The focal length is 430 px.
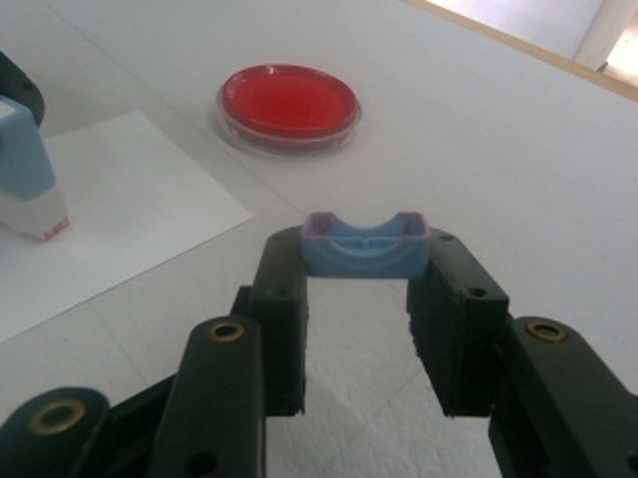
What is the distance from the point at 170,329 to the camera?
148mm

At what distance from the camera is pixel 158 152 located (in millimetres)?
214

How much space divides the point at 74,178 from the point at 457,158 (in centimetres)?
19.5

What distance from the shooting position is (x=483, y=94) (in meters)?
0.306

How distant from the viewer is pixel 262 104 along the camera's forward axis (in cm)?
23.5

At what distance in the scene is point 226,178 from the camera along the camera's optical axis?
207 mm

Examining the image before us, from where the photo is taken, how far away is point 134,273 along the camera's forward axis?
0.531 ft

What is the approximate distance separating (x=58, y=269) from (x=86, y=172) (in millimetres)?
58

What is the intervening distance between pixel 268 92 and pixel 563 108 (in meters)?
0.212

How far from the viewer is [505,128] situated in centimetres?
27.5

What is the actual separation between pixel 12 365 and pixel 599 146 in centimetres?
32.3

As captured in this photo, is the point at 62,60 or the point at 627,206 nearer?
the point at 627,206

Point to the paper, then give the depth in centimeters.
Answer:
[48, 247], 16.5 centimeters

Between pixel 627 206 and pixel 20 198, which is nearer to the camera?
pixel 20 198

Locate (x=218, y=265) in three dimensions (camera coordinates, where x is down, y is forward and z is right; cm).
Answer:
(1.0, 16.9, -3.9)

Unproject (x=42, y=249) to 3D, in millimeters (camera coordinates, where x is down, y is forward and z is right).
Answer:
(4, 164, -105)

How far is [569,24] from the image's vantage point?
4.522 ft

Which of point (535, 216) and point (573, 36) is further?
point (573, 36)
